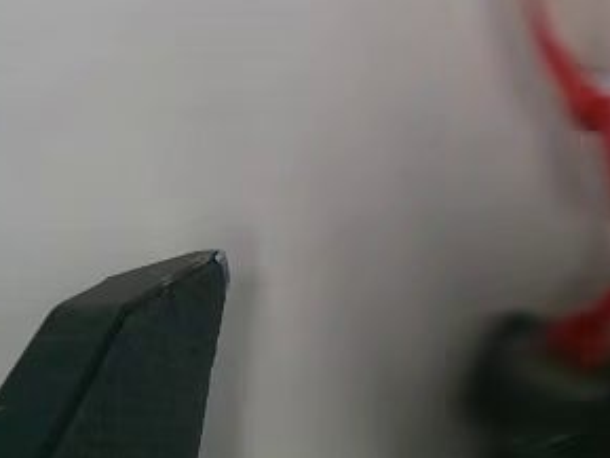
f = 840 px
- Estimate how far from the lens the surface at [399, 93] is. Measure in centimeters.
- 12.3cm or so.
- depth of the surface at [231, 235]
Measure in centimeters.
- Depth: 11.6cm.
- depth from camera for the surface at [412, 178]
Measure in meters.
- Roughly 0.116m from the viewpoint.
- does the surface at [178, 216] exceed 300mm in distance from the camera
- No
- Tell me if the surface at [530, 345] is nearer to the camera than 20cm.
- Yes
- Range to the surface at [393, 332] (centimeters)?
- Roughly 10.6cm from the viewpoint.
